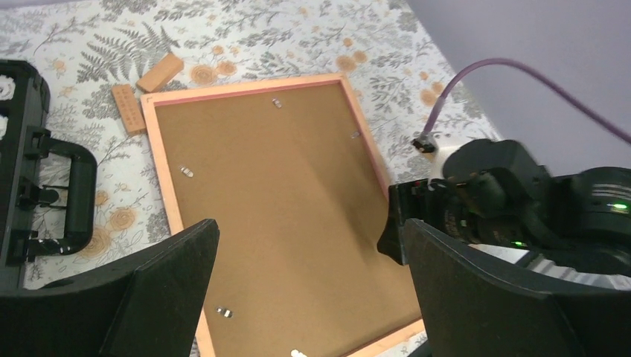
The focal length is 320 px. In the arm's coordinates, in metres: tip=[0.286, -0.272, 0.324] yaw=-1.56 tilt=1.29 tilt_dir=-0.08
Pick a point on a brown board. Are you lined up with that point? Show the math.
Brown board: pixel (316, 294)
Where the gripper would land if lowered straight down: (243, 282)
Gap right in the picture ≈ 0.100 m
Gap up in the picture ≈ -0.012 m
Picture right, in the arm's axes = (cos(yaw), sin(yaw)) = (cos(-1.56), sin(-1.56)) = (0.011, -1.000)
Picture up, in the arm's axes = (-sin(yaw), cos(yaw)) = (1.000, 0.011)
Move = gap right × picture right + gap up × picture up = 0.100 × (0.011, -1.000) + (-0.012) × (1.000, 0.011) = (-0.011, -0.100) m
New position = tip + move = (0.286, -0.272) + (-0.011, -0.100) = (0.275, -0.372) m
Distance to move = √((-0.011)² + (-0.100)²) = 0.101 m
Lined up (within 0.02 m)? 0.101 ≥ 0.02, so no
